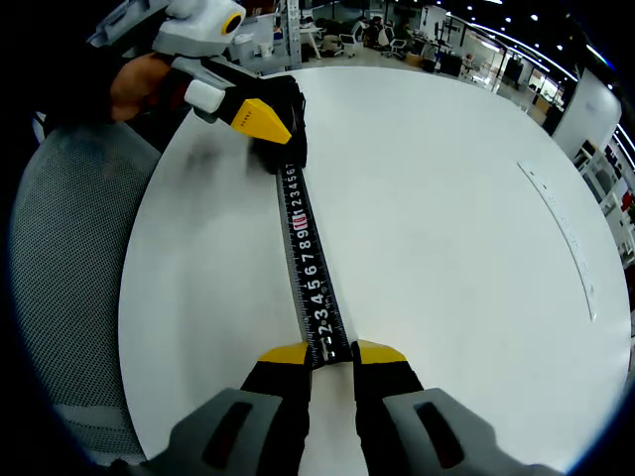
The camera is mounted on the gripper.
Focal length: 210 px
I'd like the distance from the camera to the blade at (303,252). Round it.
15 cm
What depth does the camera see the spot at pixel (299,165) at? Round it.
19 cm
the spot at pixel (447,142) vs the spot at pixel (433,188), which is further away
the spot at pixel (447,142)
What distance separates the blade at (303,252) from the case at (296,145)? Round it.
10 cm
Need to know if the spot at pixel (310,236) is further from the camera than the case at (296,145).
nope
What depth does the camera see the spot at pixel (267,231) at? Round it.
17 cm
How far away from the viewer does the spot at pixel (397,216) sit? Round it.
17 cm
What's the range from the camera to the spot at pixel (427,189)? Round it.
19 cm
